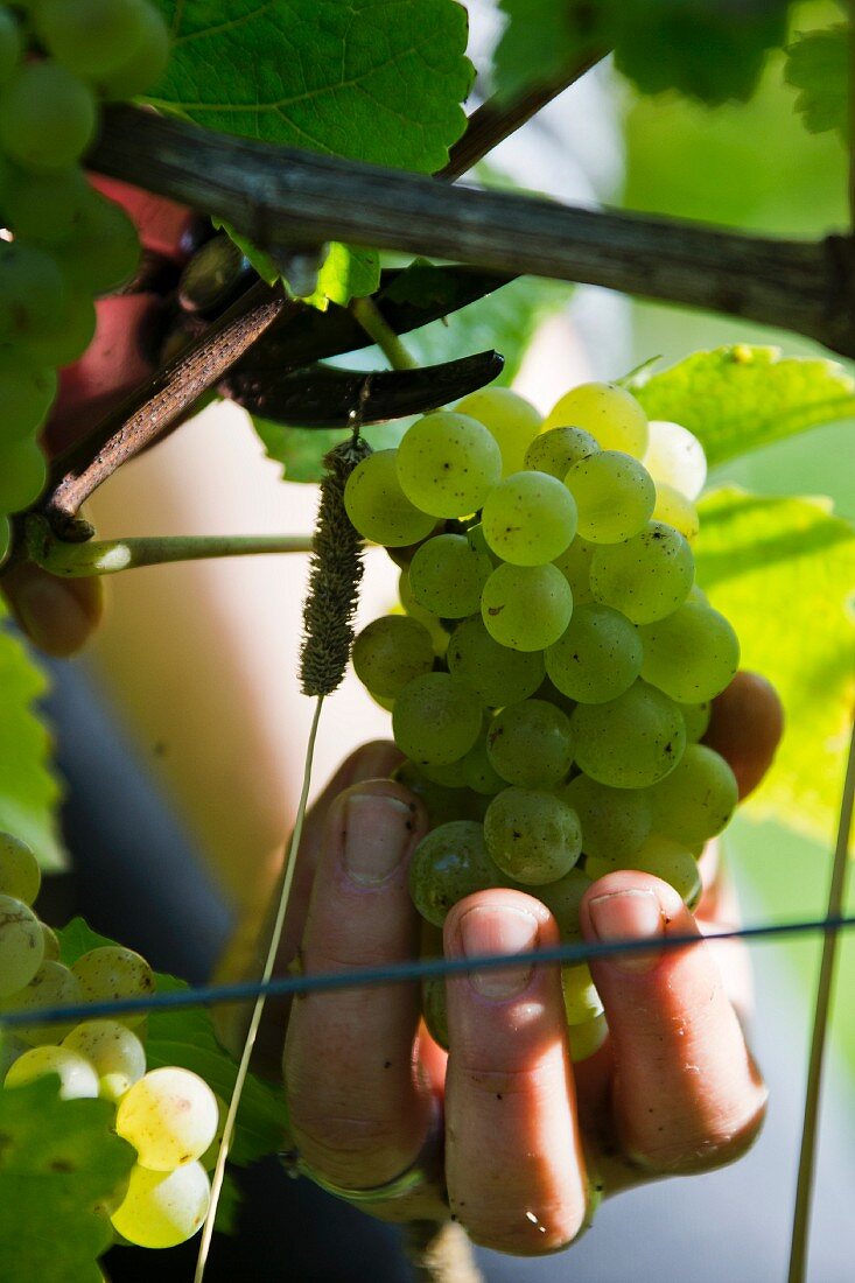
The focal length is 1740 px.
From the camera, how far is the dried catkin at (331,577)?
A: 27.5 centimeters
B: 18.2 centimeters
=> A
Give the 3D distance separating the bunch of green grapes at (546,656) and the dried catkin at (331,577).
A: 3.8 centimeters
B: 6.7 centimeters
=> A
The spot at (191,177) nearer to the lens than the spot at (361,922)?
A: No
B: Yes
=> B
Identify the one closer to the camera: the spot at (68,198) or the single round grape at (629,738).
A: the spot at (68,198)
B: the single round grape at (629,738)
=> A
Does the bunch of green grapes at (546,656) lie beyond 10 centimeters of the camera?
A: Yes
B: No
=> A
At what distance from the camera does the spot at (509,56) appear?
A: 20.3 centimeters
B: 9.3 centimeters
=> A
